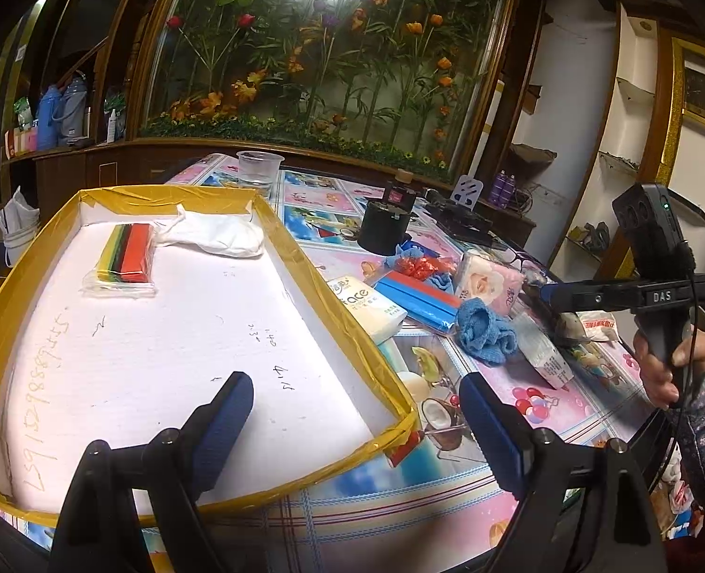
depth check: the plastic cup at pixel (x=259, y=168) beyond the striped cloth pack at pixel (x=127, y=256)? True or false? true
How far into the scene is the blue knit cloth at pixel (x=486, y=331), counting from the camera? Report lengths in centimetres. 21.4 centimetres
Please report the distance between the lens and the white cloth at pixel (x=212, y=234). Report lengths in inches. 10.0 inches
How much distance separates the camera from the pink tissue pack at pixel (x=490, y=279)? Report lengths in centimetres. 29.6 centimetres
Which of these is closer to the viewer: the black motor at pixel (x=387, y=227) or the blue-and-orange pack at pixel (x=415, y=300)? the blue-and-orange pack
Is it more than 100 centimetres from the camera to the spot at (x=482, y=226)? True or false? false
